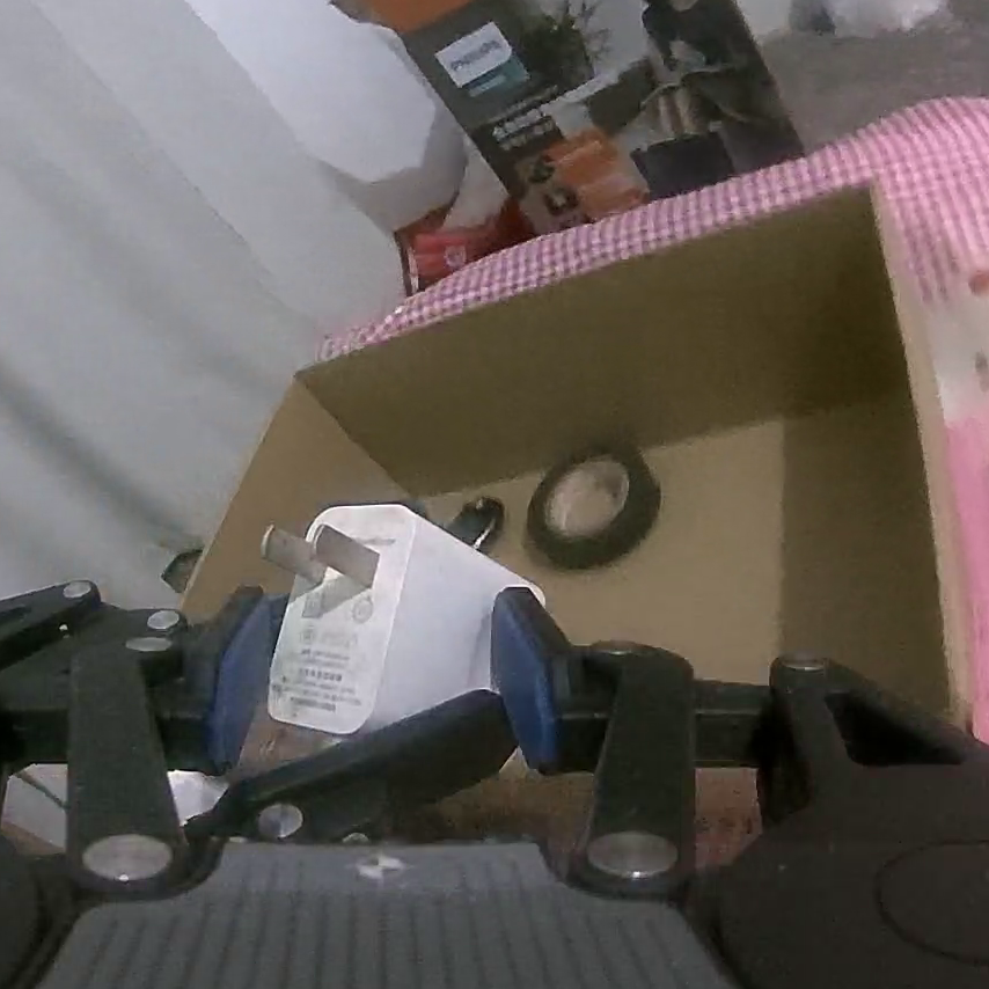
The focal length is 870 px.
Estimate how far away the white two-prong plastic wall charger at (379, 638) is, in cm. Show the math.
True size ≈ 3.9 cm
Edge pixels: (321, 732), (446, 531)
Size in the image = √((446 - 321)² + (732 - 531)²) = 237 px
Distance = focal length × true size / size in the image = 870 × 3.9 / 237 = 14.3 cm
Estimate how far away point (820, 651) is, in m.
0.29
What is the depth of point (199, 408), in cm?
149.5
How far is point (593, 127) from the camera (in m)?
1.15
